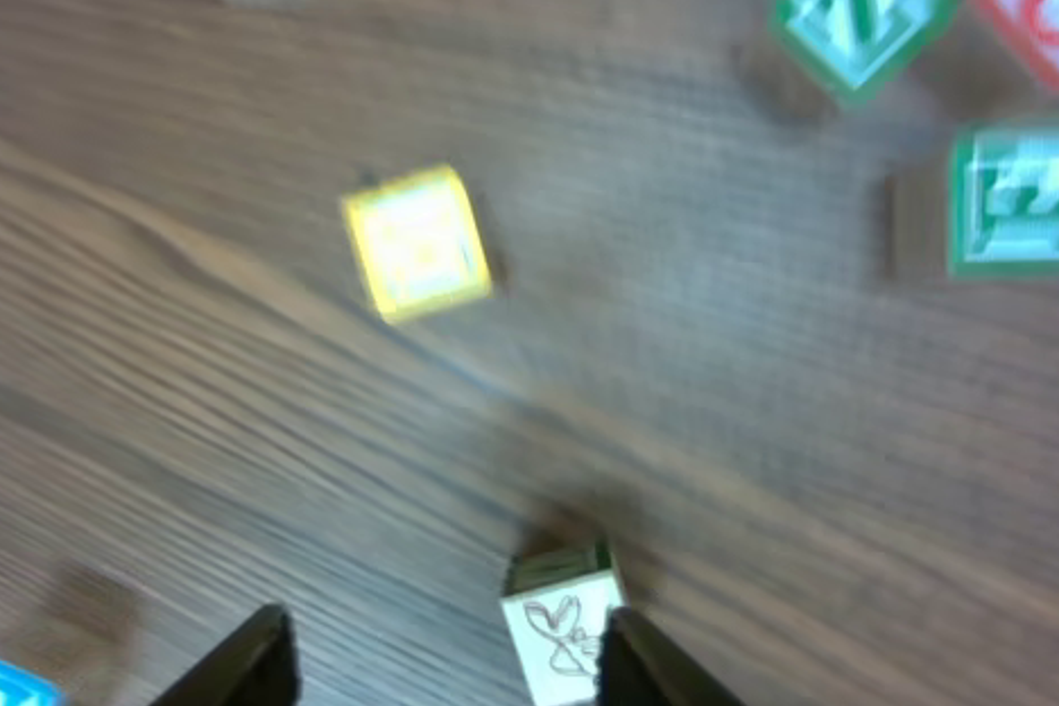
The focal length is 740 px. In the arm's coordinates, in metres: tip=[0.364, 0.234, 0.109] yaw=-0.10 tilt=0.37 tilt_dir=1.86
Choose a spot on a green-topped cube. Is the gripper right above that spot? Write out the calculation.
Green-topped cube: pixel (1001, 207)
Where the gripper would land: (505, 459)
Offset right in the picture ~ 0.111 m
Offset up in the picture ~ 0.066 m
Picture right, in the arm's axes = (cos(yaw), sin(yaw)) = (cos(-0.10), sin(-0.10)) = (0.995, -0.100)
Picture up, in the arm's axes = (-sin(yaw), cos(yaw)) = (0.100, 0.995)
Move = offset right * picture right + offset up * picture up = 0.111 * (0.995, -0.100) + 0.066 * (0.100, 0.995) = (0.117, 0.055) m
Target = tip + move = (0.364, 0.234) + (0.117, 0.055) = (0.481, 0.289) m
Distance to move = sqrt(0.117**2 + 0.055**2) = 0.129 m
Lined up (within 0.02 m)? 0.129 >= 0.02, so no
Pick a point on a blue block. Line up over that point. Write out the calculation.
Blue block: pixel (5, 698)
Where the gripper would land: (505, 459)
Offset right in the picture ~ -0.145 m
Offset up in the picture ~ -0.071 m
Picture right, in the arm's axes = (cos(yaw), sin(yaw)) = (cos(-0.10), sin(-0.10)) = (0.995, -0.100)
Picture up, in the arm's axes = (-sin(yaw), cos(yaw)) = (0.100, 0.995)
Move = offset right * picture right + offset up * picture up = -0.145 * (0.995, -0.100) + (-0.071) * (0.100, 0.995) = (-0.151, -0.056) m
Target = tip + move = (0.364, 0.234) + (-0.151, -0.056) = (0.213, 0.178) m
Distance to move = sqrt((-0.151)**2 + (-0.056)**2) = 0.161 m
Lined up already (within 0.02 m)? 0.161 >= 0.02, so no
